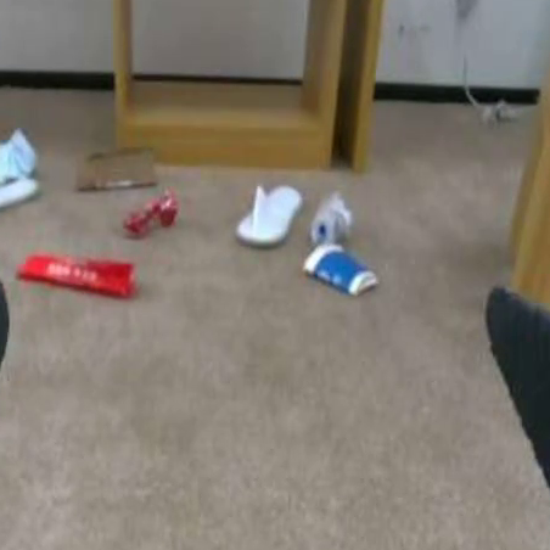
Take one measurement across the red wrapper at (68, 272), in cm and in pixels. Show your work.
Physical size ≈ 22.4 cm
Opposite edges: (21, 267), (134, 281)
Size in pixels = sqrt((134 - 21)^2 + (281 - 267)^2) = 114 px
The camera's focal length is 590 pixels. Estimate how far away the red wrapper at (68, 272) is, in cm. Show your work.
Depth = focal length * physical size / size in pixels = 590 * 22.4 / 114 = 115.9 cm
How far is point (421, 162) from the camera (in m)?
1.677
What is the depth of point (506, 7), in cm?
206.8
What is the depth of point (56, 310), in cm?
104.7
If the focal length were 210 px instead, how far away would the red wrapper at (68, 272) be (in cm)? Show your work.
Depth = focal length * physical size / size in pixels = 210 * 22.4 / 114 = 41.3 cm
